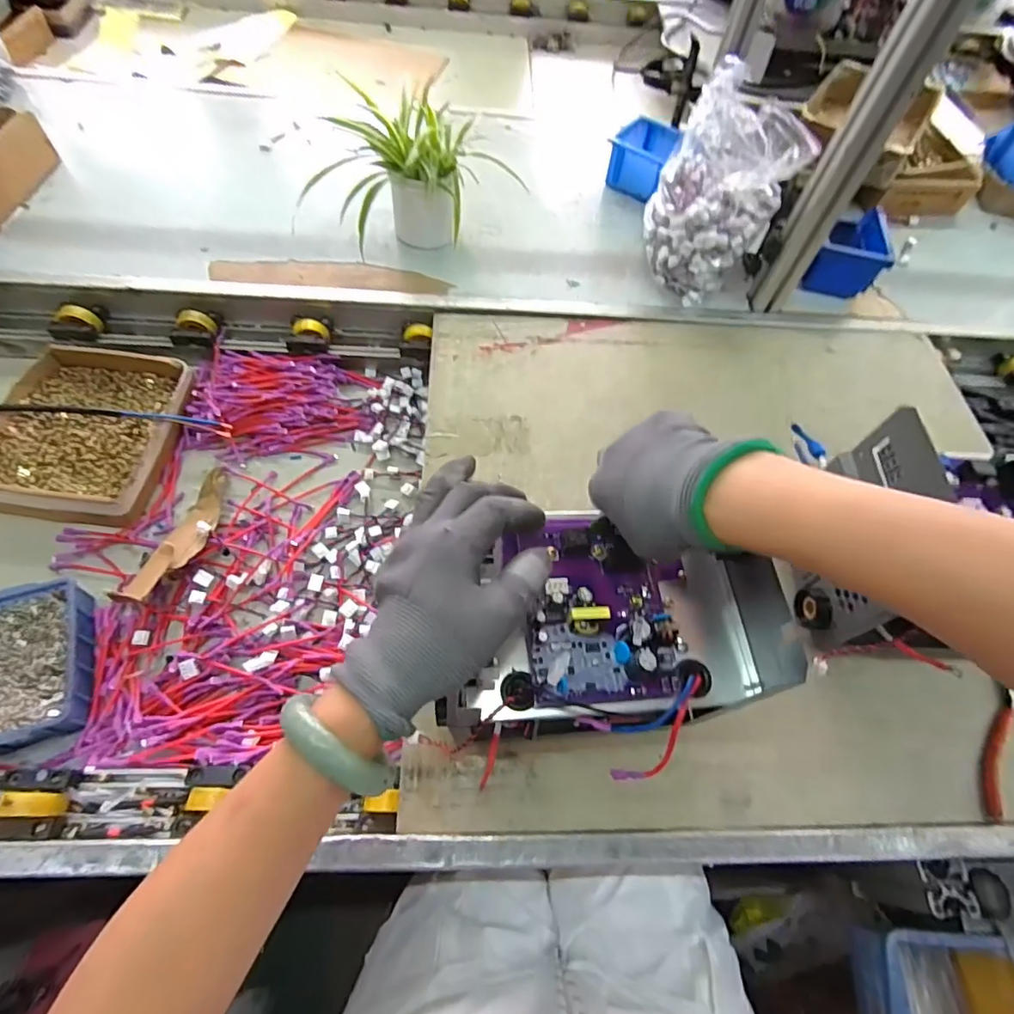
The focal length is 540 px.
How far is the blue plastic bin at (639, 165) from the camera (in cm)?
89.1
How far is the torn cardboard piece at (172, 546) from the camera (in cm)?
60.5
